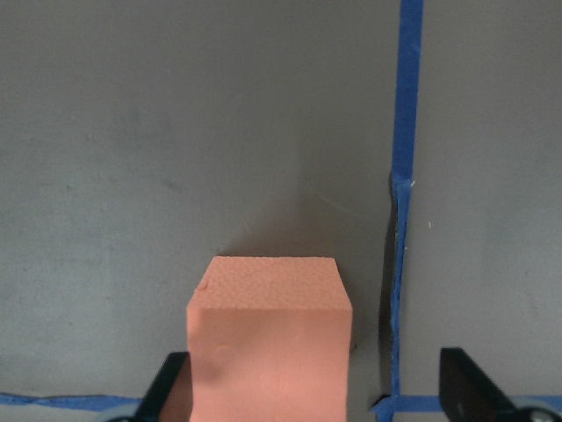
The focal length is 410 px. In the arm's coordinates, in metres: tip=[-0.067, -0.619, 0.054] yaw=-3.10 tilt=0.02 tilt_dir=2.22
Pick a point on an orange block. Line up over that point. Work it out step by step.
Orange block: pixel (270, 318)
Where the gripper would land: (313, 359)
Gap right in the image ≈ -0.015 m
Gap up in the image ≈ 0.024 m
Image right, in the arm's axes = (cos(yaw), sin(yaw)) = (cos(-3.10), sin(-3.10)) = (-0.999, -0.042)
Image up, in the arm's axes = (-sin(yaw), cos(yaw)) = (0.042, -0.999)
Move = gap right × image right + gap up × image up = -0.015 × (-0.999, -0.042) + 0.024 × (0.042, -0.999) = (0.016, -0.023) m
Goal = tip + move = (-0.067, -0.619) + (0.016, -0.023) = (-0.051, -0.642) m
Distance to move = √(0.016² + (-0.023)²) = 0.028 m
Lined up to begin with (within 0.02 m)? 0.028 ≥ 0.02, so no
